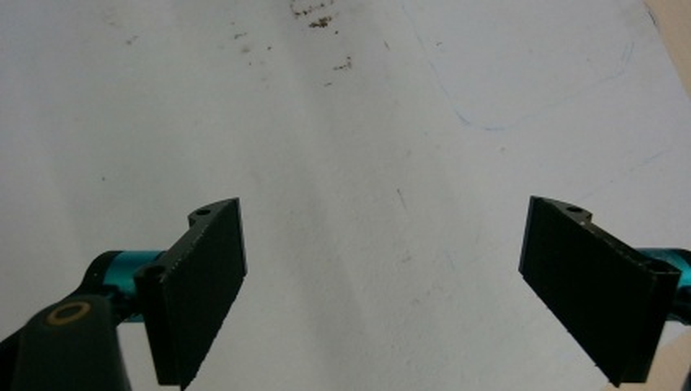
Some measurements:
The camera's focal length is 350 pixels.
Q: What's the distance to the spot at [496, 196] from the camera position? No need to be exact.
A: ~10 inches
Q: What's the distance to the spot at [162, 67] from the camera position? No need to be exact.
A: ~9 inches
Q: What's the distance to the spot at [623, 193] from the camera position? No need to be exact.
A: ~11 inches
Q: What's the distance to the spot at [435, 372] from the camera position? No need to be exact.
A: ~9 inches
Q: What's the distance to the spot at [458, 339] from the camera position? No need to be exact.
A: ~9 inches
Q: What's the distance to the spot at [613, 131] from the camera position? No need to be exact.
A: ~11 inches
